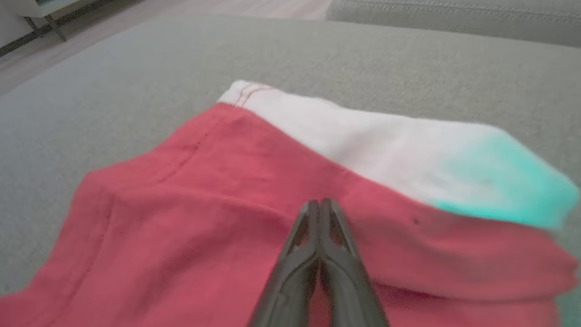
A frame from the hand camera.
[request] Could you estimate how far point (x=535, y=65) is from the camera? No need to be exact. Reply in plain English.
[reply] Approximately 19 cm.
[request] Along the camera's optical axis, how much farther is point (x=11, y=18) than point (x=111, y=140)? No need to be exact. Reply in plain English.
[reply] It's 154 cm farther away.
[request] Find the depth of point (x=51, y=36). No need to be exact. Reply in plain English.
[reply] Somewhere near 184 cm.
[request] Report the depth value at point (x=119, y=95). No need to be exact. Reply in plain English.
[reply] The camera is 26 cm from point (x=119, y=95).
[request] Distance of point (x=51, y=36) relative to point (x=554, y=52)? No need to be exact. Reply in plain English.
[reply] Somewhere around 237 cm.
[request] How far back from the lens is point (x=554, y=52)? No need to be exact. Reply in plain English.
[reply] 20 cm from the camera.
